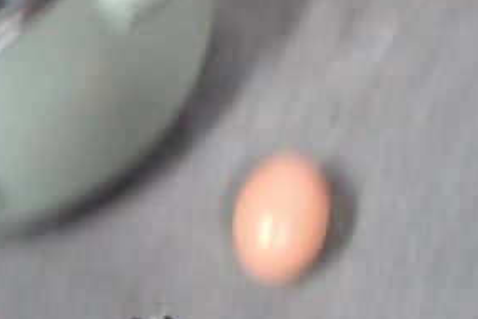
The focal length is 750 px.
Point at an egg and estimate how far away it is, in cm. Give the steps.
Location: (281, 216)
Edges: (260, 281), (303, 154)
Size in the image = √((303 - 260)² + (281 - 154)²) = 134 px
Real size ≈ 6.3 cm
Depth = focal length × real size / size in the image = 750 × 6.3 / 134 = 35.3 cm
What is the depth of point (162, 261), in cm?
38.6
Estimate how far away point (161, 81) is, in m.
0.371
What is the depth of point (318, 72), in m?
0.408
